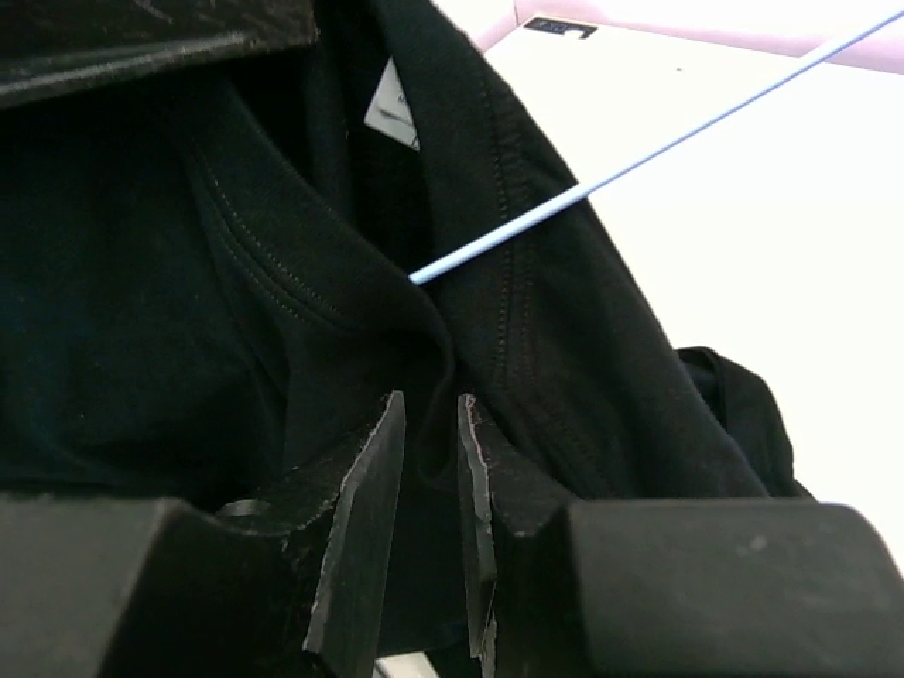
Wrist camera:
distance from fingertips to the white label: 77 mm
